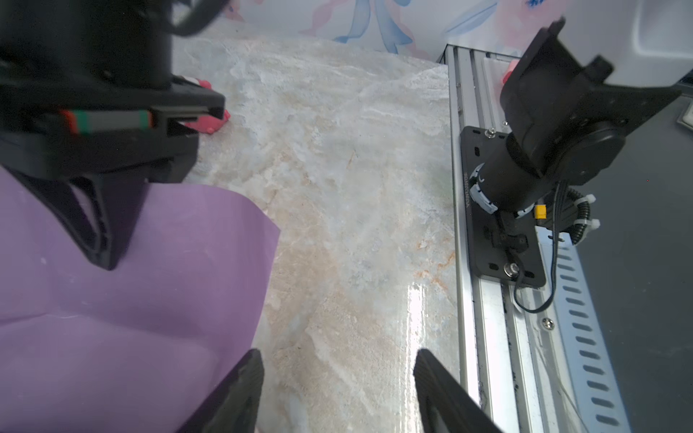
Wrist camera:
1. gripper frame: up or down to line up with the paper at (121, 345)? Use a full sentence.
For pointing at the paper at (121, 345), the required vertical shift in the gripper frame is down.
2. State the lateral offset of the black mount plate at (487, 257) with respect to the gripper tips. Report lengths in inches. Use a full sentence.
The lateral offset of the black mount plate at (487, 257) from the gripper fingertips is 5.7 inches right.
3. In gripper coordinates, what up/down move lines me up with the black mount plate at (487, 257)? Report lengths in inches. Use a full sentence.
In the tool frame, the vertical correction needed to align with the black mount plate at (487, 257) is 2.1 inches down.
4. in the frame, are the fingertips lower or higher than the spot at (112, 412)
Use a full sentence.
In the frame, the fingertips appear higher than the spot at (112, 412).
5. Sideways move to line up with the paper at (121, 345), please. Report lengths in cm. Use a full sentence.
In the left-right direction, the paper at (121, 345) is displaced from the claw by 17.0 centimetres left.
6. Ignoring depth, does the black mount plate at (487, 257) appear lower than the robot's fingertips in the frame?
No.
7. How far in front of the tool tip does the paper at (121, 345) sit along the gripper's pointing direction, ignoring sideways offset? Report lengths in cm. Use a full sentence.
The forward distance from the fingertips along the gripper's axis to the paper at (121, 345) is 6.4 centimetres.
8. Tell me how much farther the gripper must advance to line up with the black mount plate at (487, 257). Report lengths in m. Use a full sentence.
The forward distance from the fingertips along the gripper's axis to the black mount plate at (487, 257) is 0.138 metres.
